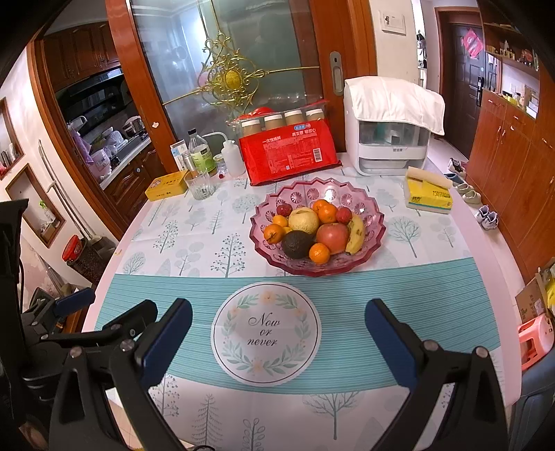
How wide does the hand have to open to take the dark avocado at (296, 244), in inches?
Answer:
About 2.2 in.
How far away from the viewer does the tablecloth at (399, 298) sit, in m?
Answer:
Close to 0.344 m.
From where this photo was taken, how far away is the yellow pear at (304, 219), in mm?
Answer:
Its depth is about 434 mm.
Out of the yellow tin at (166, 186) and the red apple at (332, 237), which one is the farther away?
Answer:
The yellow tin is the more distant one.
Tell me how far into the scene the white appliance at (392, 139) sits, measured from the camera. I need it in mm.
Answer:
It's about 493 mm away.
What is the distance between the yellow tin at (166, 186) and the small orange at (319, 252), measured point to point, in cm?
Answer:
Around 63.2 cm, point to point.
